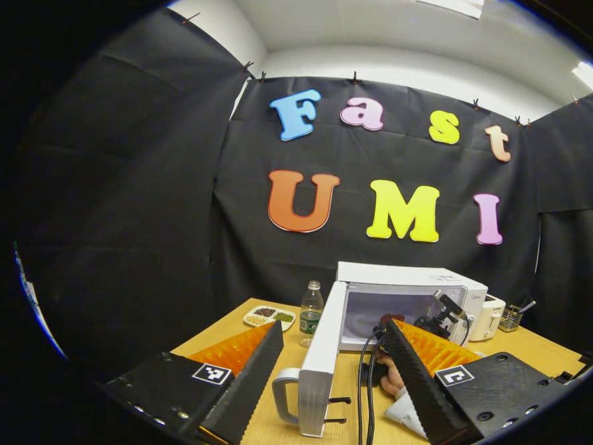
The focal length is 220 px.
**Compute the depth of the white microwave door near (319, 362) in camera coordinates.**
15.5 centimeters

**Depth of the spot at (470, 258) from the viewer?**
74.4 centimeters

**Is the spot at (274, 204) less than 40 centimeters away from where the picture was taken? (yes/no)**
no

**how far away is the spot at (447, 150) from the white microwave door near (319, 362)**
114.1 centimeters

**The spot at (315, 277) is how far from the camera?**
87.4 centimeters

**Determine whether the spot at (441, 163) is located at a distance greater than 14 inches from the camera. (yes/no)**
yes

